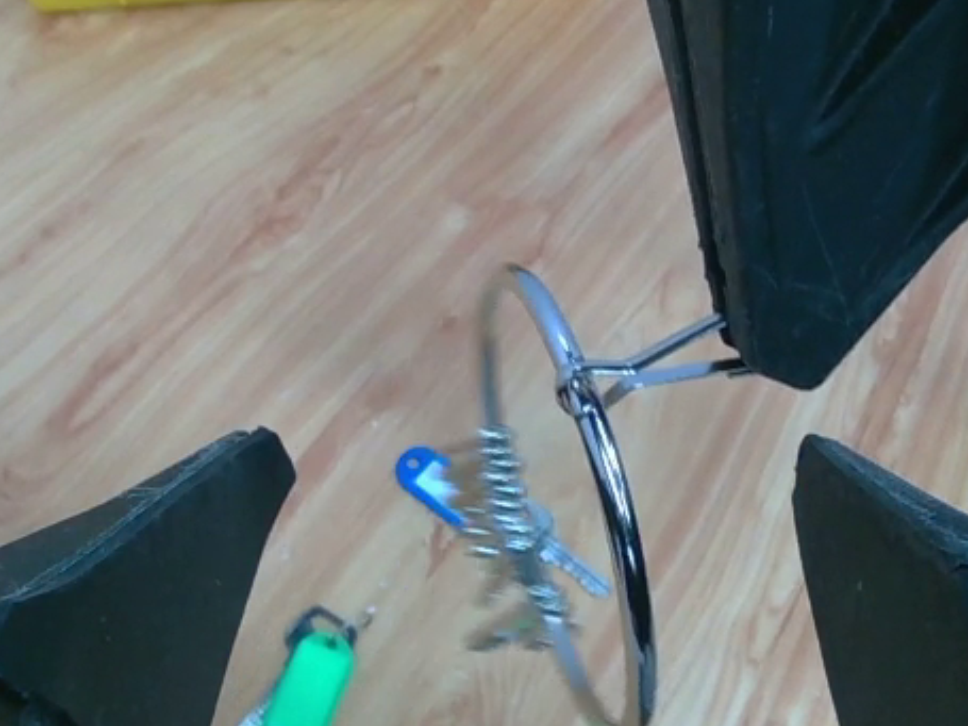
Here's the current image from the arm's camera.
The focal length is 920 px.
Would moving the gripper 5.1 cm in its pointing direction leave it still before the plain metal key at <532, 561>? (yes/no)
yes

In gripper-forward terms, how far away is the green-tagged key at <303, 701> from the tips?
~2.5 cm

Camera view: the green-tagged key at <303, 701> left or right of the gripper?
left

